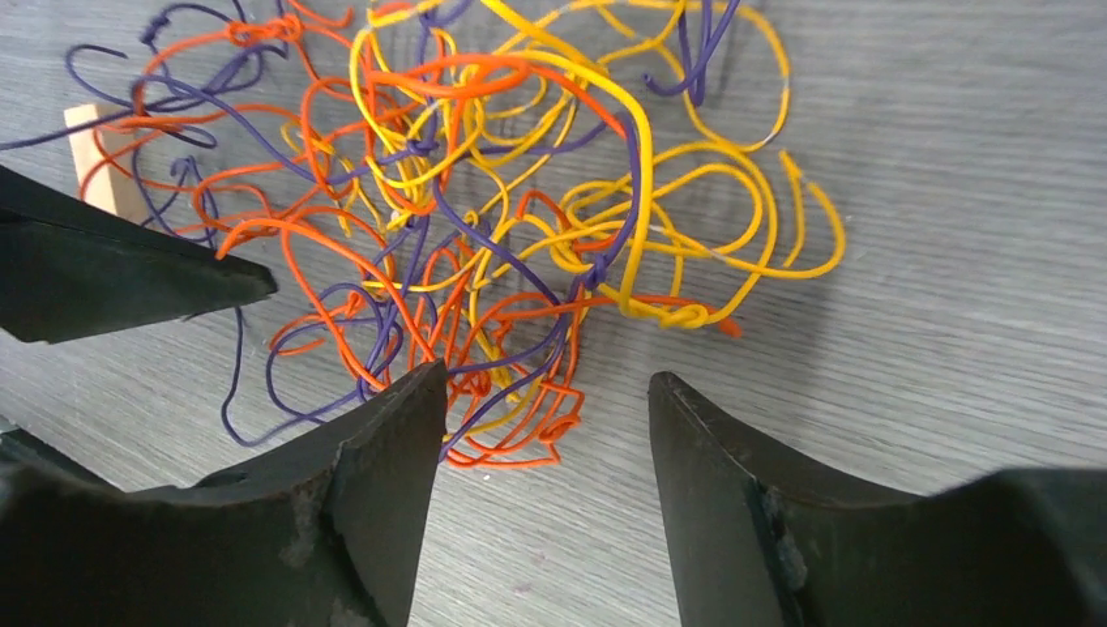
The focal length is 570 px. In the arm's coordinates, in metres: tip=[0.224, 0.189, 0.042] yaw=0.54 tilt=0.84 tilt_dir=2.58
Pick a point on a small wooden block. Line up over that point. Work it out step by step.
Small wooden block: pixel (112, 196)
Going straight down, the gripper lands at: (588, 357)
Error right in the picture ~ -0.221 m
Error up in the picture ~ 0.052 m
Picture right, in the arm's axes = (cos(yaw), sin(yaw)) = (cos(0.54), sin(0.54)) = (0.858, 0.514)
Picture up, in the arm's axes = (-sin(yaw), cos(yaw)) = (-0.514, 0.858)
Move = error right * picture right + error up * picture up = -0.221 * (0.858, 0.514) + 0.052 * (-0.514, 0.858) = (-0.216, -0.069) m
New position = tip + move = (0.224, 0.189) + (-0.216, -0.069) = (0.008, 0.120) m
Distance to move = sqrt((-0.216)**2 + (-0.069)**2) = 0.227 m
Lined up to begin with (within 0.02 m)? 0.227 >= 0.02, so no
